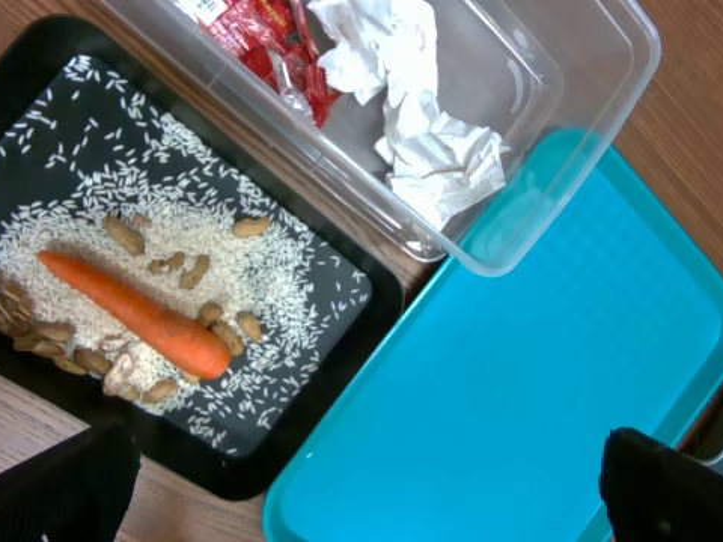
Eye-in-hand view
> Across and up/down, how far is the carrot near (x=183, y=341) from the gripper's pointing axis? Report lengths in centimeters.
Shift 11.8 cm to the left and 10.1 cm down.
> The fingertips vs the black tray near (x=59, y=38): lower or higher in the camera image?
The fingertips are lower in the camera image.
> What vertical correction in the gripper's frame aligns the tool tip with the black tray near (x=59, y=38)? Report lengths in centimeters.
Go 7.1 cm up.
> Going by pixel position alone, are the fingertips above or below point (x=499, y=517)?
The fingertips appear above point (x=499, y=517) in the camera image.
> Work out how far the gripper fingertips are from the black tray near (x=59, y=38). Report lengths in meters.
My estimate: 0.310 m.
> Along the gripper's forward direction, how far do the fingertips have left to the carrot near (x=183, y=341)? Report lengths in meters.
About 0.185 m along the axis.
